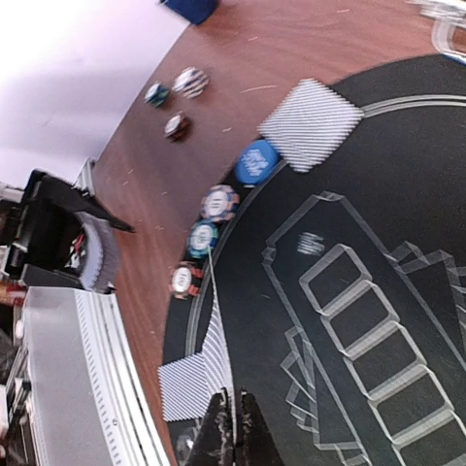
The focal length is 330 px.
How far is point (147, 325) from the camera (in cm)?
38.7
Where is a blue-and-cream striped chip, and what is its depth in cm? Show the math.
Pixel: (220, 203)
Opposite edges: (211, 220), (228, 186)
Size in the image = sqrt((228 - 211)^2 + (220 - 186)^2) = 38 px
Physical size: about 3.9 cm
Distance from the camera = focal length * physical size / size in the image = 330 * 3.9 / 38 = 33.9 cm
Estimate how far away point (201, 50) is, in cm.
50.2
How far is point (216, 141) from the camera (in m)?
0.39
